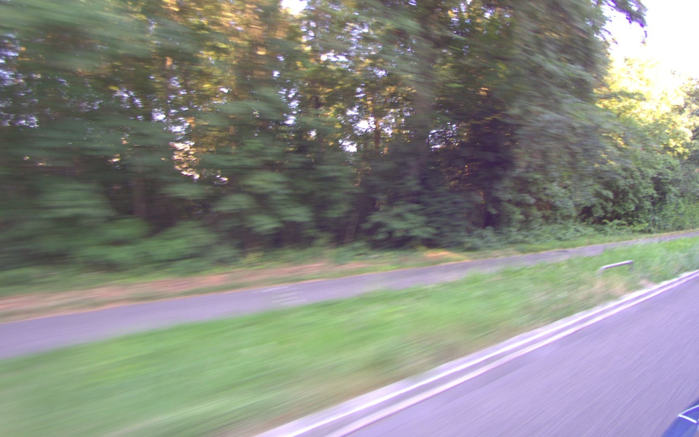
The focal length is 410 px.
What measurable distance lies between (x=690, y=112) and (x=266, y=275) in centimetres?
3237

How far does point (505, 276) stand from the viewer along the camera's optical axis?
8.41 meters

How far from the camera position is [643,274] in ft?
27.4

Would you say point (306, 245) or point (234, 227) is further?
point (306, 245)

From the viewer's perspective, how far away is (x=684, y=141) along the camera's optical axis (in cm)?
2683

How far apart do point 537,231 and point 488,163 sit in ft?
17.7

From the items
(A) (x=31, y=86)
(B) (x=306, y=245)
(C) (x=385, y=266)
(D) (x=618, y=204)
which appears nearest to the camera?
(A) (x=31, y=86)

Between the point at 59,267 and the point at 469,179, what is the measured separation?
1268 cm

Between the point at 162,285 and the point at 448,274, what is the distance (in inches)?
224

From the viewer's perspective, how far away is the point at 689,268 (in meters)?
9.76

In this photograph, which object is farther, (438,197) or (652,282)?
(438,197)

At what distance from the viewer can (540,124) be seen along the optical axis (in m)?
8.14

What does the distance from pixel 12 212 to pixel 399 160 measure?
10.0 meters

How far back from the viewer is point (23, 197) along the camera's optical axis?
7449mm

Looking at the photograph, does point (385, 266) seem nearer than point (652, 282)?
No

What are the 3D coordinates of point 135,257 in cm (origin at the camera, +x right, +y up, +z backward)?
(-421, -74, -822)

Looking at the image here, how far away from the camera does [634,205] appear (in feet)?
79.3

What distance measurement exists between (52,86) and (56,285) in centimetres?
317

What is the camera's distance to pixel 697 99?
29813mm

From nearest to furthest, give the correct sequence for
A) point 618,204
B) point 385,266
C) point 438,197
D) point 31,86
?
point 31,86
point 385,266
point 438,197
point 618,204

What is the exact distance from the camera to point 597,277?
7.32 meters

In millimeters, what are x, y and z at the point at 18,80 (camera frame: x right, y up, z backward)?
(-4977, 1998, -6298)

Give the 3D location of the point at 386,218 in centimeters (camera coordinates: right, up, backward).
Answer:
(110, 1, -1214)
